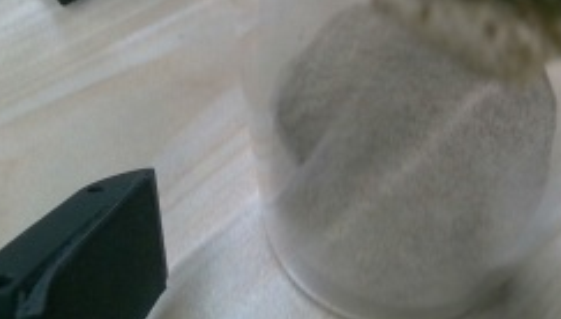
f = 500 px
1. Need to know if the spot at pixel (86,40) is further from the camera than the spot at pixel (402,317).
yes
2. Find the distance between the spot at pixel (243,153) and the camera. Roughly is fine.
129 mm
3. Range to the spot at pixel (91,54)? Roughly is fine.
148 mm
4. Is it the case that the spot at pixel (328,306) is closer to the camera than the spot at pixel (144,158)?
yes
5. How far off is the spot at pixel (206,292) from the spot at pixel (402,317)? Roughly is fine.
43 mm
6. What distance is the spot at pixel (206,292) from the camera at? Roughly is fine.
113 mm
